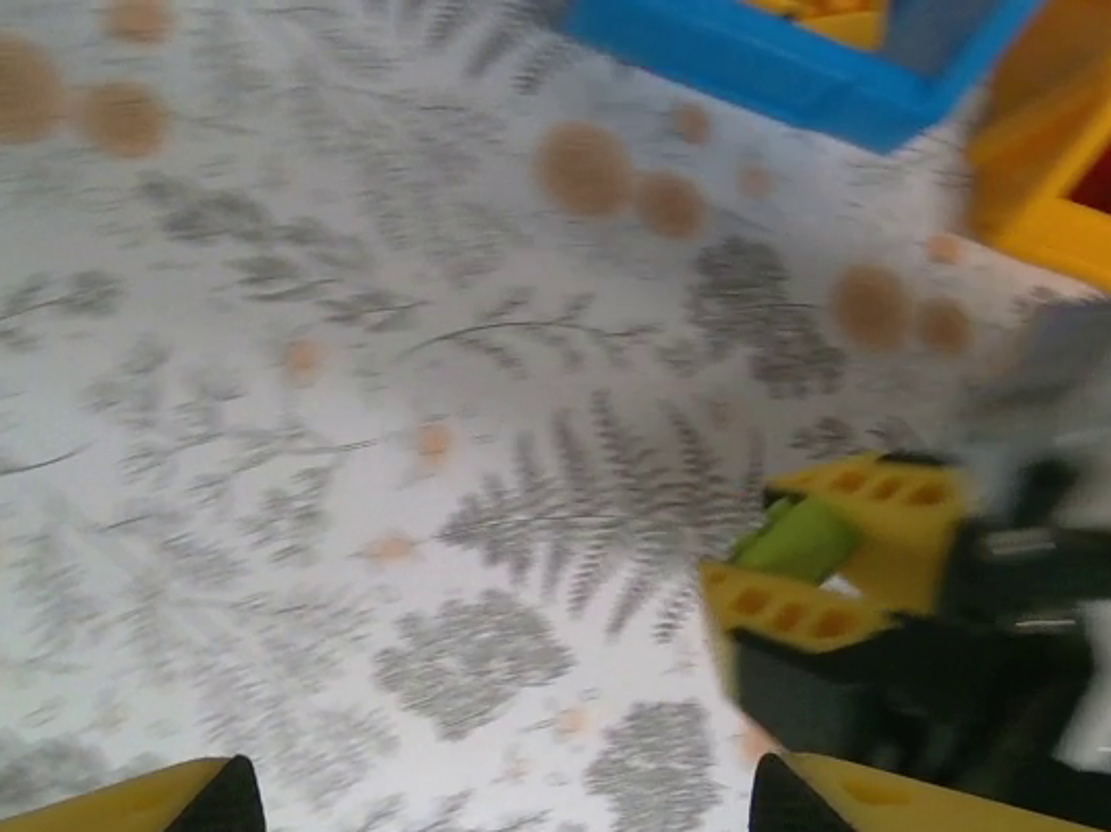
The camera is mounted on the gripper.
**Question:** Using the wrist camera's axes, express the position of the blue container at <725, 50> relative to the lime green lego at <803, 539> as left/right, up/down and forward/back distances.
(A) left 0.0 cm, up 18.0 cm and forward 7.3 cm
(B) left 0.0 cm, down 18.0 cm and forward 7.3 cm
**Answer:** (A) left 0.0 cm, up 18.0 cm and forward 7.3 cm

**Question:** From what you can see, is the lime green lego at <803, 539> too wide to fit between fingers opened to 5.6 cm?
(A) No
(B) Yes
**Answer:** (A) No

